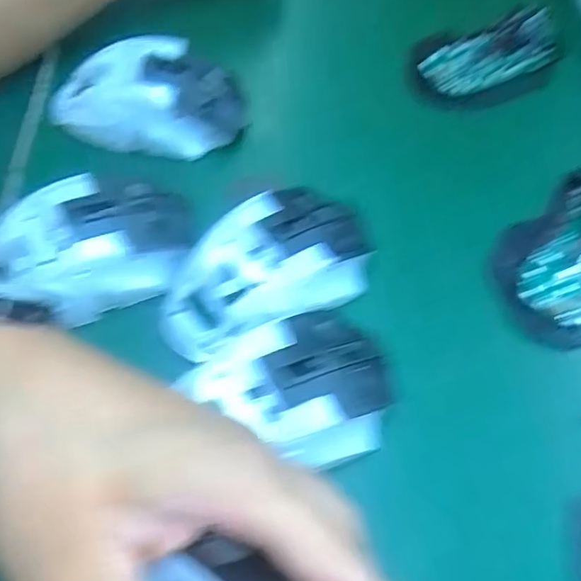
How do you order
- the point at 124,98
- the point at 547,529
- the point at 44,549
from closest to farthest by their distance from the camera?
1. the point at 44,549
2. the point at 547,529
3. the point at 124,98

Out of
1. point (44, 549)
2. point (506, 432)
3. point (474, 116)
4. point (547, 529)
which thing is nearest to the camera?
point (44, 549)

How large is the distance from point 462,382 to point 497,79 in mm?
229

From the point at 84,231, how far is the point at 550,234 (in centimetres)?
25.1

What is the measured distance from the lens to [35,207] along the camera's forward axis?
0.27m

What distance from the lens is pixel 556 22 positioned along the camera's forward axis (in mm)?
388

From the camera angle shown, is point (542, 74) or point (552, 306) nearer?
point (552, 306)

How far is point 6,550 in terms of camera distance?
12.7cm

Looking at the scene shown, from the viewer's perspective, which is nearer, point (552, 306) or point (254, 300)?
point (254, 300)

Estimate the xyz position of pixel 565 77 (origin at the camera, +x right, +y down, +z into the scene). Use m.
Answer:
(0.197, -0.152, 0.394)

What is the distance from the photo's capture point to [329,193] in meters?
0.31

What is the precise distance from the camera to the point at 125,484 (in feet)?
0.44

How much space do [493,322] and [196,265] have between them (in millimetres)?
161

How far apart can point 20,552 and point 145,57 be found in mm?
278

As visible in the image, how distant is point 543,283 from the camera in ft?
0.98

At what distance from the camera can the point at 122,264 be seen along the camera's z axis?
0.27 metres

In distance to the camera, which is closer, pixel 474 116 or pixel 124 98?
pixel 124 98

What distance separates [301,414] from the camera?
0.23 meters

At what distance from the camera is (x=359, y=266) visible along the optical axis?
29.1 cm

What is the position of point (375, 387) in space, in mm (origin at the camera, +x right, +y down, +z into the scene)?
(39, 44, 249)

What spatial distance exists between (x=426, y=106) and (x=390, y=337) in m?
0.18

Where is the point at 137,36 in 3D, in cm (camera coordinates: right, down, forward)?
(-9.1, -15.0, 32.6)

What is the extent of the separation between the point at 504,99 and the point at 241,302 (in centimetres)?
25.7
